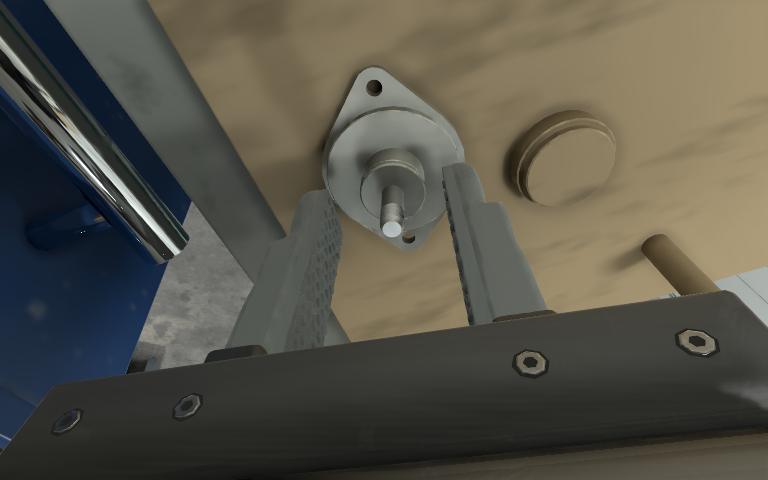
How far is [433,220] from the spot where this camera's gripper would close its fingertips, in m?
0.037

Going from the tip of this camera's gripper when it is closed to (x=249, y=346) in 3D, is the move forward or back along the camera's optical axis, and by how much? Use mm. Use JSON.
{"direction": "back", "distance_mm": 66}

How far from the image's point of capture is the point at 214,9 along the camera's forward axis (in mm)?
136

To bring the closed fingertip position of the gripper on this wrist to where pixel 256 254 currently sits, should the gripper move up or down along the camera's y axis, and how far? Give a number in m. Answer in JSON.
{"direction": "down", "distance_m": 0.021}

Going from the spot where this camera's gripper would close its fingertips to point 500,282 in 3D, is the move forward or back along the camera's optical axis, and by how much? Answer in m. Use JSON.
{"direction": "back", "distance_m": 0.062}

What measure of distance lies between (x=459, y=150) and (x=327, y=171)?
5.1 cm

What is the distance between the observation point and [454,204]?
12.2 centimetres

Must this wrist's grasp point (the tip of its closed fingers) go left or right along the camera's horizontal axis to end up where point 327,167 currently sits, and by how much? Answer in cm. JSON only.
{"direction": "left", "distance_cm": 2.4}

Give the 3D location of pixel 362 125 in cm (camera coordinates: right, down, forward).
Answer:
(-0.8, -4.1, 15.6)

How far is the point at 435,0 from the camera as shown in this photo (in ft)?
0.467

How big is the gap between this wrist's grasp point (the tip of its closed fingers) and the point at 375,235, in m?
0.052

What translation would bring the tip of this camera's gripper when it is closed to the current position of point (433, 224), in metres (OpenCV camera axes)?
(0.019, 0.007, 0.033)

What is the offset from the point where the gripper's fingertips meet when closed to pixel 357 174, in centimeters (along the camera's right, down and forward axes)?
(-1.2, -1.2, 1.5)

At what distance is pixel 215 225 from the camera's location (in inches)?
7.95

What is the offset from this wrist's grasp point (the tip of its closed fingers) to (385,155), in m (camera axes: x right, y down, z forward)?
(-0.002, -0.017, 0.003)

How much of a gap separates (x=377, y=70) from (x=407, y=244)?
0.075 meters

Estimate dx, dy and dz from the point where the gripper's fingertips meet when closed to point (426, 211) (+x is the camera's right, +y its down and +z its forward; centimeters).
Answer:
(1.5, 0.2, 2.4)

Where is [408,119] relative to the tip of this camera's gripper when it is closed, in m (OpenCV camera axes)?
(0.007, -0.030, 0.002)

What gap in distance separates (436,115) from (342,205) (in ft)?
0.167

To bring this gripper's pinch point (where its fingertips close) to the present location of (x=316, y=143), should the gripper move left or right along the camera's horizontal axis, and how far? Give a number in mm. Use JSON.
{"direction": "left", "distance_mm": 29}
